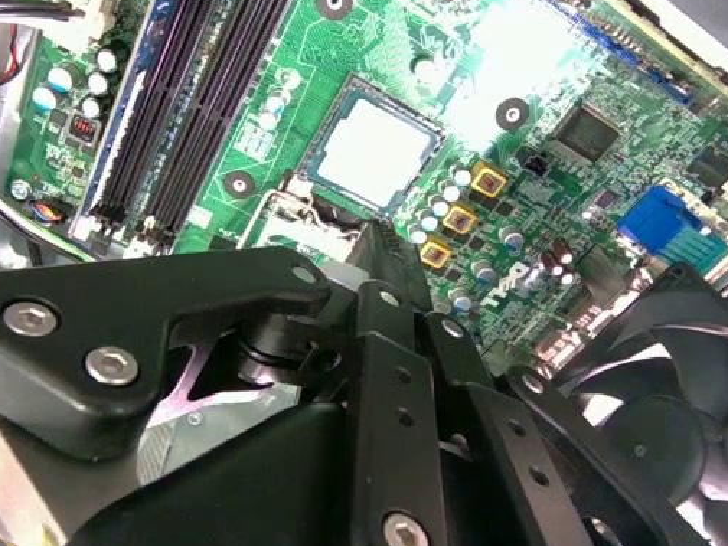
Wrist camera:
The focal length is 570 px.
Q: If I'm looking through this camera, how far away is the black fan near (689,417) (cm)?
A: Around 16.5 cm.
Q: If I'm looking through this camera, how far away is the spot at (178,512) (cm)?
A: Around 6.1 cm.
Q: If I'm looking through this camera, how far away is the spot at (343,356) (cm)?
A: Around 10.9 cm.
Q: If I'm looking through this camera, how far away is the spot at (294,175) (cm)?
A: Around 22.1 cm.
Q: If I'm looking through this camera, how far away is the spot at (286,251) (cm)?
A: Around 12.0 cm.
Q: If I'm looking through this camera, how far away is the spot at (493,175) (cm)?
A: Around 21.8 cm.
